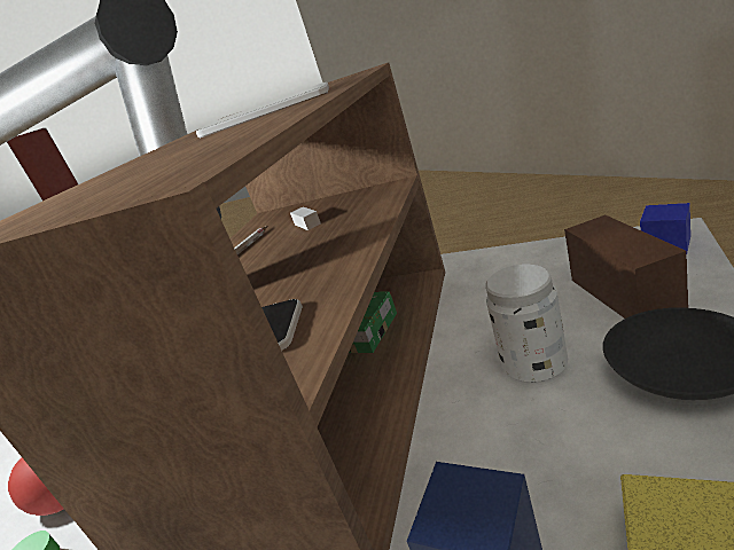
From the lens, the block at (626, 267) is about 20.5 inches away.
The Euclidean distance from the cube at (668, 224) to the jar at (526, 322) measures 11.5 inches.
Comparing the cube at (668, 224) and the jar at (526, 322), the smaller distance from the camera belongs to the jar.
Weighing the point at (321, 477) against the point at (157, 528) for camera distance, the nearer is the point at (321, 477).
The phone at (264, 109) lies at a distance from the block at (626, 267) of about 16.3 inches.
